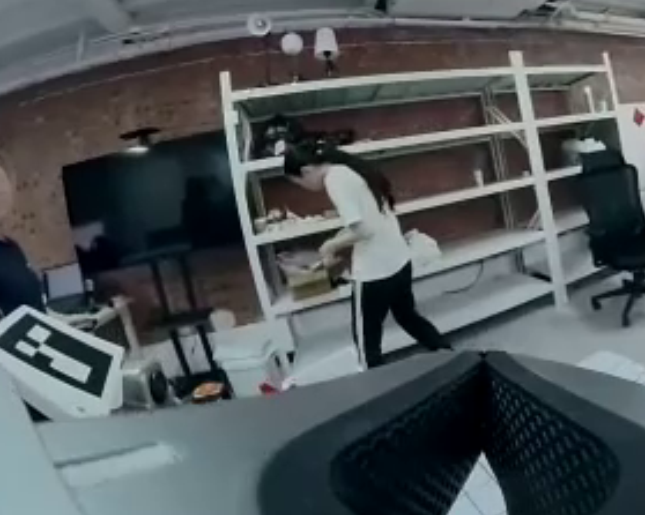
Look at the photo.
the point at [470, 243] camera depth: 2.47 metres
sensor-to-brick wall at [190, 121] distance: 2.73 metres
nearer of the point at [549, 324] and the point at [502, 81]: The point at [549, 324]
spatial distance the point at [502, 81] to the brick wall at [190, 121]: 2.48 metres
